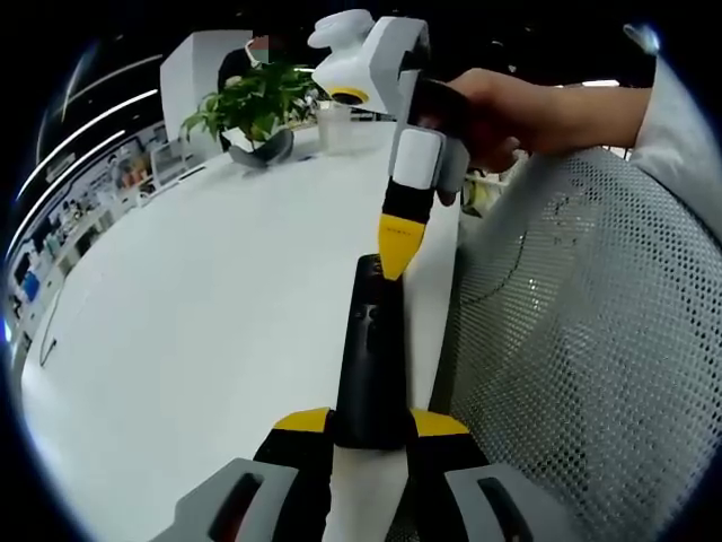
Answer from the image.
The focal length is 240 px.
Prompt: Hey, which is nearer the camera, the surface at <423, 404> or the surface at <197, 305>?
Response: surface at <423, 404>

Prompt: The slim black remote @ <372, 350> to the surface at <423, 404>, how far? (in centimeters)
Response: 4.5

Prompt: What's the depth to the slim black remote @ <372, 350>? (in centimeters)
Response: 13.5

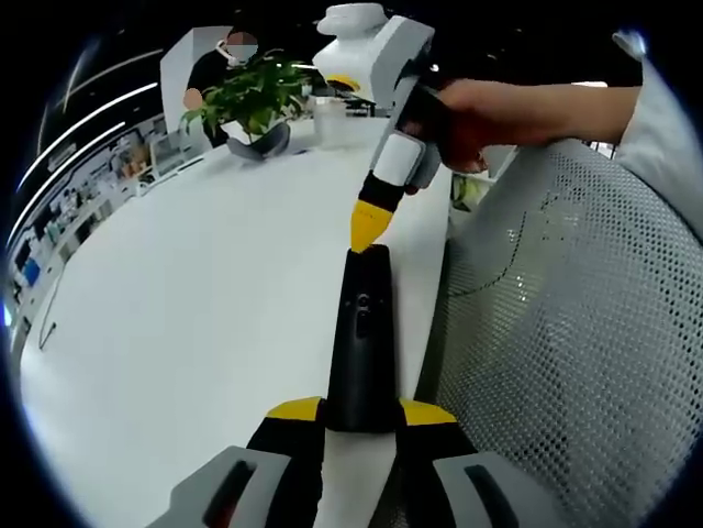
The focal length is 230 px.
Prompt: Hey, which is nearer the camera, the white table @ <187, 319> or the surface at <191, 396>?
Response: surface at <191, 396>

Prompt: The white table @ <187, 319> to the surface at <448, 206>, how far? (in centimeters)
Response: 33.9

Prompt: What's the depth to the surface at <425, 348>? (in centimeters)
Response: 15.1

